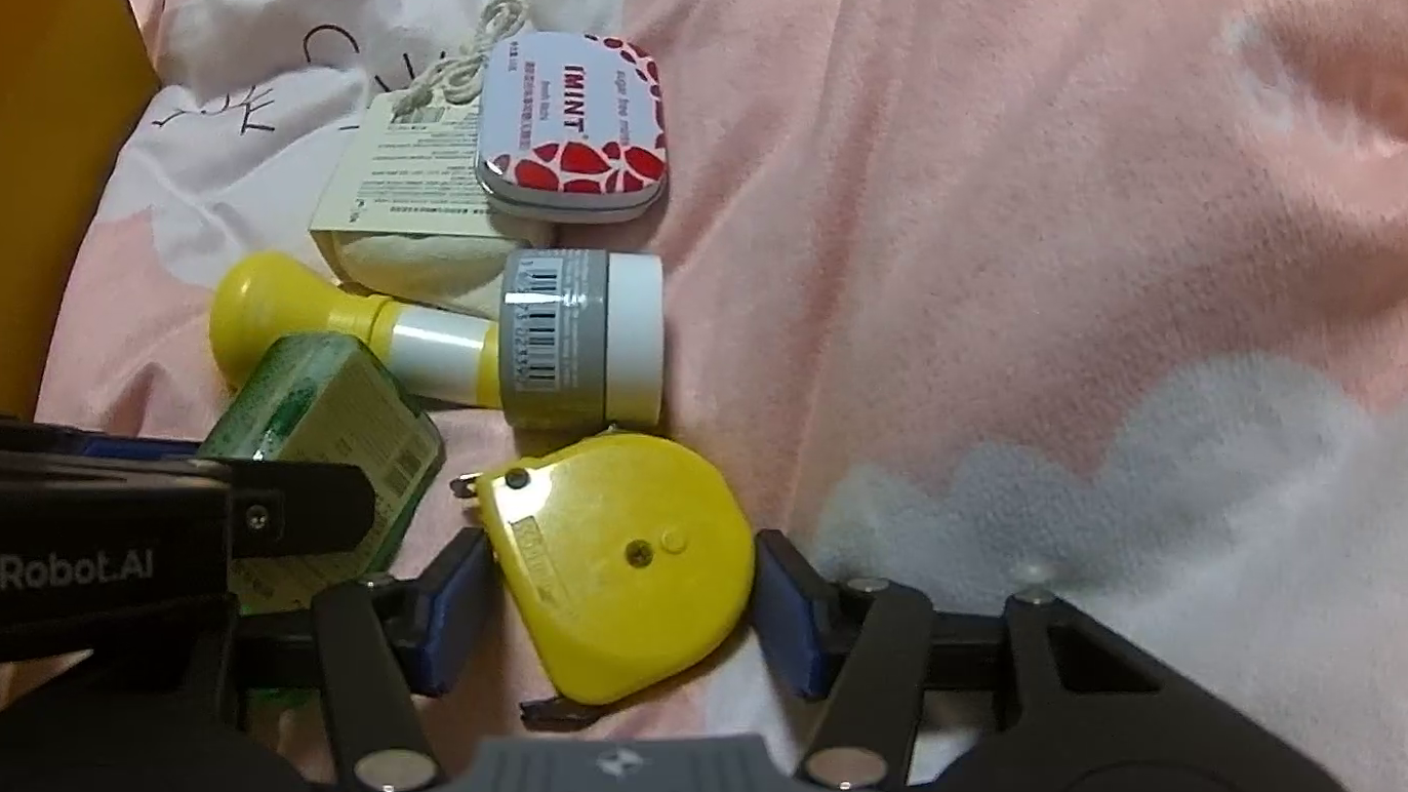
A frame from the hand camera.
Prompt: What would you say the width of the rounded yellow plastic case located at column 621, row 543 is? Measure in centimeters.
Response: Around 4.3 cm.

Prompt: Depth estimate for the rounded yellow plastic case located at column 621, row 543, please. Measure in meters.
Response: Around 0.132 m.

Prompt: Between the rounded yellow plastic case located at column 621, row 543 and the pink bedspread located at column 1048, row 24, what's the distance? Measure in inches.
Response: Around 4.9 in.

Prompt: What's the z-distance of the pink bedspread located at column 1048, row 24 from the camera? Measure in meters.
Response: Around 0.116 m.

